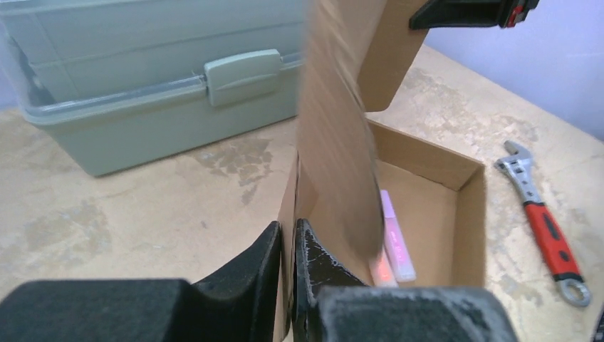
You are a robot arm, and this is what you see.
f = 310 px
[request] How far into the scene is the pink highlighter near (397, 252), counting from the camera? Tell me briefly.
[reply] Its depth is about 33.8 cm.
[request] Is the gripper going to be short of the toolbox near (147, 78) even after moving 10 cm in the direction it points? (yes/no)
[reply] yes
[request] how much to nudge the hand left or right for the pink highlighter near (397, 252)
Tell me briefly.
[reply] 10.8 cm right, roughly.
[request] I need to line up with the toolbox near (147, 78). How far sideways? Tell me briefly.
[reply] That's 16.0 cm left.
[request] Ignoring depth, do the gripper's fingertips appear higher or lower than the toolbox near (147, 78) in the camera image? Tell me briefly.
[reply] The gripper's fingertips are lower in the camera image.
